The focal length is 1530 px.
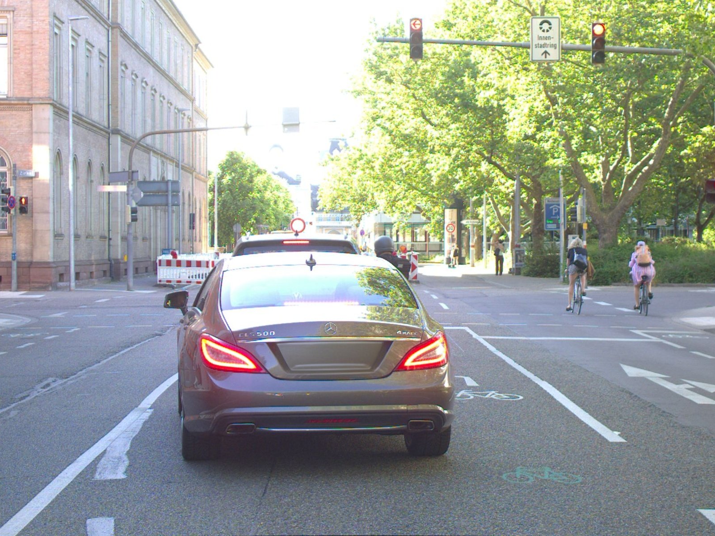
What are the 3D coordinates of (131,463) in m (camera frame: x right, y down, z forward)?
(-1.57, 1.36, 10.67)

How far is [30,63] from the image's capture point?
1900 inches

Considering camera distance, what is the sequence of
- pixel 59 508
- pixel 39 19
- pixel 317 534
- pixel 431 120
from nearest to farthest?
pixel 317 534, pixel 59 508, pixel 39 19, pixel 431 120

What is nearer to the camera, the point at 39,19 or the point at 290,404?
the point at 290,404

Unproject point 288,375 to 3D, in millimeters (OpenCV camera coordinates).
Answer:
(-432, 673, 9650)

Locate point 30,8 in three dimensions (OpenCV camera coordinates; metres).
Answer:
(-10.31, -8.14, 48.19)

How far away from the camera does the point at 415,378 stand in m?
9.72

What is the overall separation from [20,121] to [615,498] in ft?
136

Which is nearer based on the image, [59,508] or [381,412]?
[59,508]

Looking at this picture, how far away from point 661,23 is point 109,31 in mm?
20916

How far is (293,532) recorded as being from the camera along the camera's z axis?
8055mm

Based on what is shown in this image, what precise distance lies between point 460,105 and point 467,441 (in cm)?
6035

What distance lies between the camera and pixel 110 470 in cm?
1031

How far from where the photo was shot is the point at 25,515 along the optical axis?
342 inches

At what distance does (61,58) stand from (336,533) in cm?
4194

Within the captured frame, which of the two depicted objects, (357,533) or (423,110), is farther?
(423,110)

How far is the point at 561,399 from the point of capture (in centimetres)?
1502

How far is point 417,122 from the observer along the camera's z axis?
7688 centimetres

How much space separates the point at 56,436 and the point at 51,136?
37.0 metres

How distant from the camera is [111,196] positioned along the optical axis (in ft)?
189

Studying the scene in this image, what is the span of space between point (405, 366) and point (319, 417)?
0.64 metres

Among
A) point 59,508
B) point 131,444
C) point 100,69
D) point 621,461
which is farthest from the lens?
point 100,69

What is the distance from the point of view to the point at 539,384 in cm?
1654
